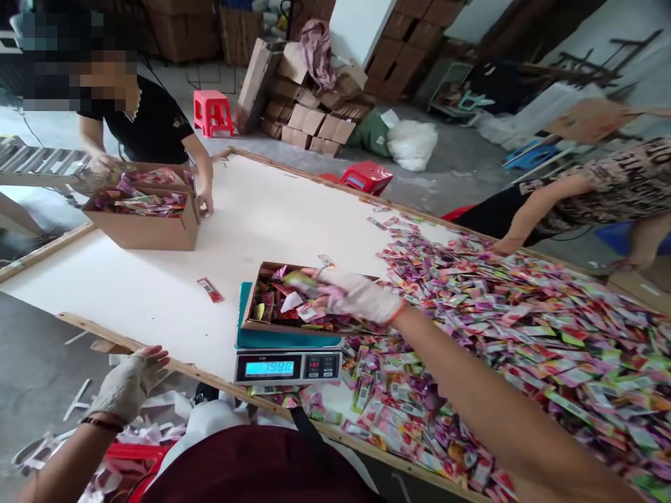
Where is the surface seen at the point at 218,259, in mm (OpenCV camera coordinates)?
(-409, 36, 702)

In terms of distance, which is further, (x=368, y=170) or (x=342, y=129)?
(x=342, y=129)

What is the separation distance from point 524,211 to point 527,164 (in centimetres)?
371.2

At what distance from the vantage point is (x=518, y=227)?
1.133 metres

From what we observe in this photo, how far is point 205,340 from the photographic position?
53.9cm

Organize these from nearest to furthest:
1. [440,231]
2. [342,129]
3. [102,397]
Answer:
[102,397], [440,231], [342,129]

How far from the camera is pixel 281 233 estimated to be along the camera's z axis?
919 mm

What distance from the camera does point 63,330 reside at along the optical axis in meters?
0.809

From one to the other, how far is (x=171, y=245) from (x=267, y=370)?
558 mm

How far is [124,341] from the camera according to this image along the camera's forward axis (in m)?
0.441

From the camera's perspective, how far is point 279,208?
100.7 centimetres

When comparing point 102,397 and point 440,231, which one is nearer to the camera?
point 102,397

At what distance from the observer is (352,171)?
175.8 centimetres

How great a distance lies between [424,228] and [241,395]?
118.1 cm

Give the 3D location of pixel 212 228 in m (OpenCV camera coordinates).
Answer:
(-0.473, -0.123, 0.765)

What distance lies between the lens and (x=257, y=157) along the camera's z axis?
1149 mm

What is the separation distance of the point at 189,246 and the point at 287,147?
2314 mm

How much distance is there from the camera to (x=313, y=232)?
0.990 m

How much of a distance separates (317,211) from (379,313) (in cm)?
86.1

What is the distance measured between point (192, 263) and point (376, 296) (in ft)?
2.048

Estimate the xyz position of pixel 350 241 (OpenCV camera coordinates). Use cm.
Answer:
(5.7, -6.2, 102.5)

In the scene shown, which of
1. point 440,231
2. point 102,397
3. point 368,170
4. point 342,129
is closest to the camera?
point 102,397
